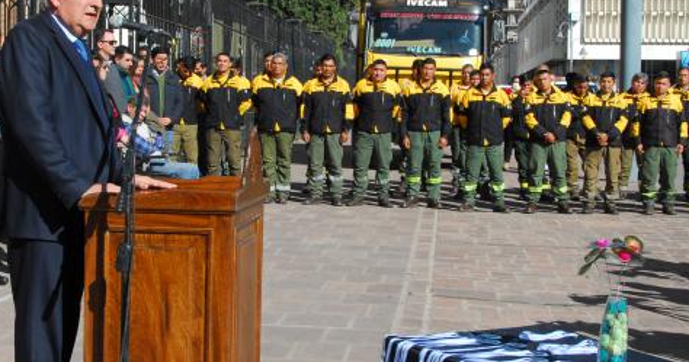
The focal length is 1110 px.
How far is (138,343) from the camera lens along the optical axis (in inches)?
164

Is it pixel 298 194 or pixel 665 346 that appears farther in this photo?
pixel 298 194

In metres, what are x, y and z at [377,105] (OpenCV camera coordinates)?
(0.47, -1.08, 15.90)

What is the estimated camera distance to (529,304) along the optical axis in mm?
8984

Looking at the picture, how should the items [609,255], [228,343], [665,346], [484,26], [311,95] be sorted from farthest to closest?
[484,26], [311,95], [665,346], [228,343], [609,255]

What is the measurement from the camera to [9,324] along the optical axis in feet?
24.9

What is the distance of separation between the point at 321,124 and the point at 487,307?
767cm

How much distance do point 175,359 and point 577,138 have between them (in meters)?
12.8

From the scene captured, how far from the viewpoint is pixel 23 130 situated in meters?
4.25

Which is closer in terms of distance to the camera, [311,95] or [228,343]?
[228,343]

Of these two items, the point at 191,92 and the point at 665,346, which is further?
the point at 191,92

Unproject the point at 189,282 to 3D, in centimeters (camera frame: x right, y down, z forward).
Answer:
(-58, 38, 411)

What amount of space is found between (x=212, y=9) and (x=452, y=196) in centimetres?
812

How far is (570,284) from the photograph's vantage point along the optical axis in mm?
9966

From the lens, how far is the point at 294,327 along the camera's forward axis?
25.1ft

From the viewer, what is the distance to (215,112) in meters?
16.5

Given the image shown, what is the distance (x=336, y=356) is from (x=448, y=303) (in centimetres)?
224

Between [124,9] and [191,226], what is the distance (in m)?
18.0

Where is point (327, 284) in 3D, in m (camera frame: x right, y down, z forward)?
(-0.14, 0.88, 9.42)

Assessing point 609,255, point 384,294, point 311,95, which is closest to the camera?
point 609,255

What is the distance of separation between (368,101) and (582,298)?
7.17m

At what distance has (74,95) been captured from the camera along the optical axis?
4427 millimetres

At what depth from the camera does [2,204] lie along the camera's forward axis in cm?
444
